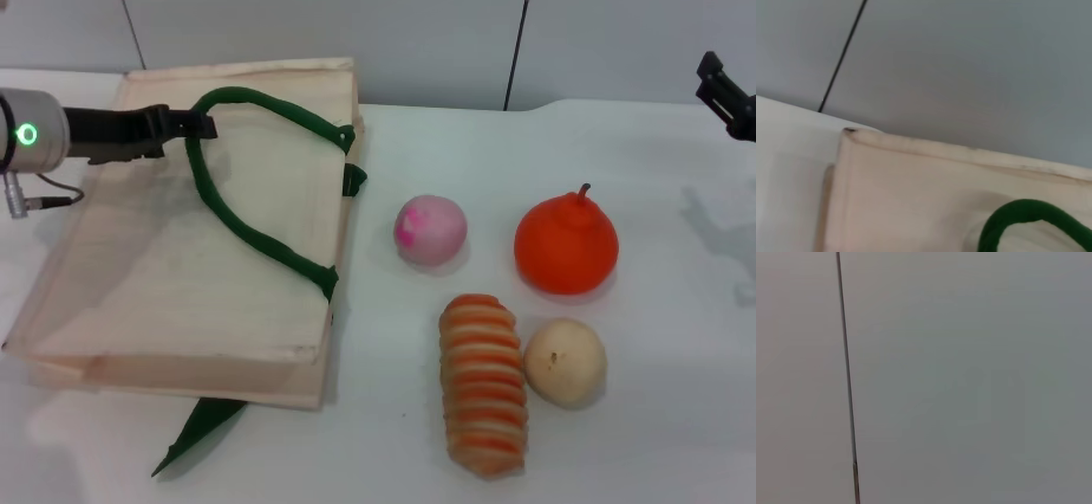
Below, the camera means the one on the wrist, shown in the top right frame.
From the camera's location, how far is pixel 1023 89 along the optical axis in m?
0.32

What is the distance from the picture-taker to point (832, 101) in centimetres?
31.1

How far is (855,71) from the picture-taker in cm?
30.0

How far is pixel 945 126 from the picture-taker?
32.9 centimetres

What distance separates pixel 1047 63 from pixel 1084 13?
0.165ft

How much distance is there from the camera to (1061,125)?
337 millimetres

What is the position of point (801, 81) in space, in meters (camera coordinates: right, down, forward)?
(-0.112, -0.043, 0.305)

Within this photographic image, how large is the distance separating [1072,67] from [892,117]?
178 mm

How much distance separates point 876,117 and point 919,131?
4.6 centimetres

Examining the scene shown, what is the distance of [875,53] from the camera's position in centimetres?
29.5

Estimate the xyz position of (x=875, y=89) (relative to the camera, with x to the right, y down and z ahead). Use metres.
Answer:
(-0.043, -0.036, 0.307)

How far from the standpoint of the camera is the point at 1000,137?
340mm

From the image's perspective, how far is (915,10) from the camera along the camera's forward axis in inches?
11.16

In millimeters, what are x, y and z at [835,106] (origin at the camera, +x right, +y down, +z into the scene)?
(-82, -20, 313)

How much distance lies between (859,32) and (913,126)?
0.339 ft

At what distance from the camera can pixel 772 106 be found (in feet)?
0.96

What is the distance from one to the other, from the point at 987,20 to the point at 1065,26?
69 mm

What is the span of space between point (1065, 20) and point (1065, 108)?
8.8cm
